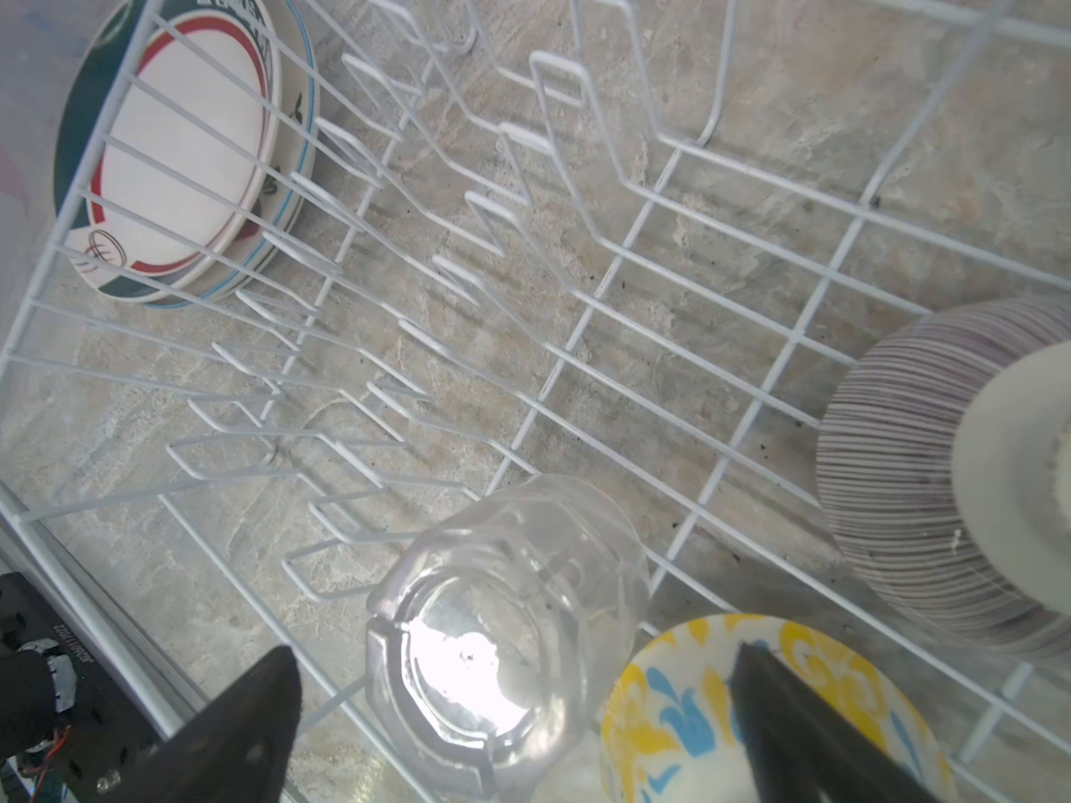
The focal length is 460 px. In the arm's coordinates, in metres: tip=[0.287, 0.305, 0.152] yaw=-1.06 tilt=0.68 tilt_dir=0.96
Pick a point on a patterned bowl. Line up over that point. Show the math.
Patterned bowl: pixel (932, 465)
Spot straight below the gripper: (542, 634)
Error right in the picture ≈ 0.105 m
Error up in the picture ≈ 0.040 m
Picture right, in the arm's axes = (cos(yaw), sin(yaw)) = (cos(-1.06), sin(-1.06)) = (0.489, -0.872)
Picture up, in the arm's axes = (-sin(yaw), cos(yaw)) = (0.872, 0.489)
Move = error right · picture right + error up · picture up = 0.105 · (0.489, -0.872) + 0.040 · (0.872, 0.489) = (0.086, -0.072) m
Target = tip + move = (0.287, 0.305) + (0.086, -0.072) = (0.373, 0.233) m
Length of the move = √(0.086² + (-0.072)²) = 0.112 m
Lined up already (within 0.02 m)? 0.112 ≥ 0.02, so no
